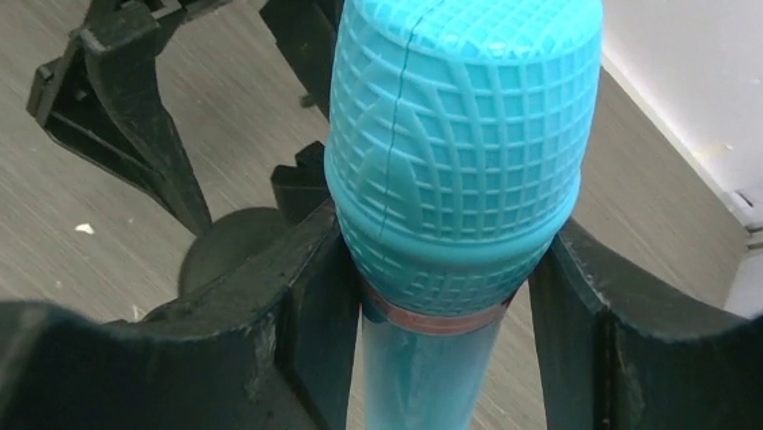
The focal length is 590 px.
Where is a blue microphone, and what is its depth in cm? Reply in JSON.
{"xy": [467, 50], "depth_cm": 7.9}
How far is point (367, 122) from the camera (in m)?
0.09
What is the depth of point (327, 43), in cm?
28.8
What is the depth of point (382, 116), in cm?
8.6
